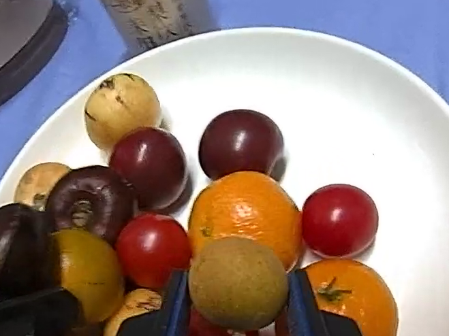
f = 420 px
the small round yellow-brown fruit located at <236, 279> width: 1.1 inches
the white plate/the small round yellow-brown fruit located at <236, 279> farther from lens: the white plate
